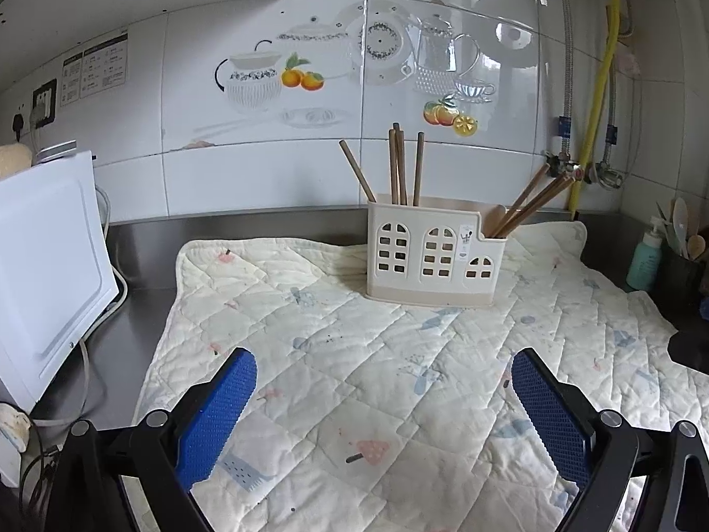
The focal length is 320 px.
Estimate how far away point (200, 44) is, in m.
0.346
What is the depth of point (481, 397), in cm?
29.0
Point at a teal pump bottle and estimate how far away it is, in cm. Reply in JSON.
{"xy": [645, 261], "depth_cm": 49.9}
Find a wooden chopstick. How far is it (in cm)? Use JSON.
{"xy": [370, 196], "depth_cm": 40.9}
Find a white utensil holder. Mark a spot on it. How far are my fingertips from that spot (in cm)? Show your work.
Where the fingertips would meet: at (383, 344), depth ≈ 13.1 cm
White utensil holder: at (428, 254), depth ≈ 42.5 cm
Ahead = object depth - fingertip depth = 42.5 - 13.1 = 29.4 cm
Right of the fingertips ≈ 5.9 cm
Down from the fingertips ≈ -4.4 cm
Distance = √(ahead² + right² + down²) = √(29.4² + 5.9² + (-4.4)²) = 30.3 cm
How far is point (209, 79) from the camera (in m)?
0.376
